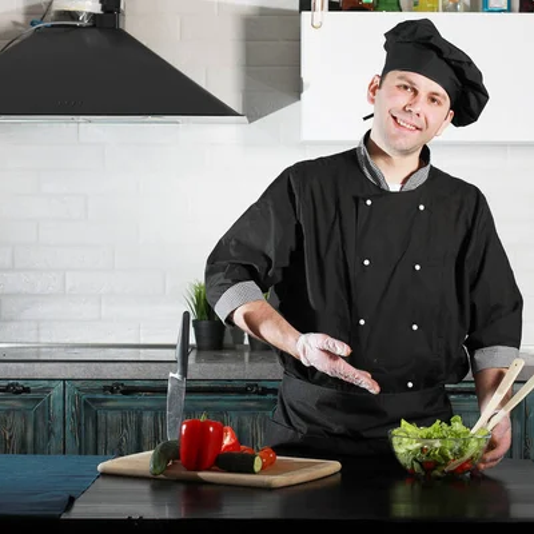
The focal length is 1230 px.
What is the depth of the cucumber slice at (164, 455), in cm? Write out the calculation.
Opposite edges: (149, 470), (178, 443)
Actual span ~ 8.4 cm
Span in the image = sqrt((178 - 149)**2 + (470 - 443)**2) = 40 px
Depth = focal length * actual span / span in the image = 1230 * 8.4 / 40 = 258.3 cm
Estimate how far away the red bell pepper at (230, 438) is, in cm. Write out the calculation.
Opposite edges: (230, 426), (230, 452)
Actual span ~ 5.5 cm
Span in the image = 452 - 426 = 26 px
Depth = focal length * actual span / span in the image = 1230 * 5.5 / 26 = 260.2 cm
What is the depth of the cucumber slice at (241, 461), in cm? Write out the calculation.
Opposite edges: (215, 461), (262, 464)
Actual span ~ 9.8 cm
Span in the image = sqrt((262 - 215)**2 + (464 - 461)**2) = 47 px
Depth = focal length * actual span / span in the image = 1230 * 9.8 / 47 = 256.5 cm
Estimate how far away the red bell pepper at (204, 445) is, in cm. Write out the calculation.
Opposite edges: (201, 419), (201, 471)
Actual span ~ 10.9 cm
Span in the image = 471 - 419 = 52 px
Depth = focal length * actual span / span in the image = 1230 * 10.9 / 52 = 257.8 cm
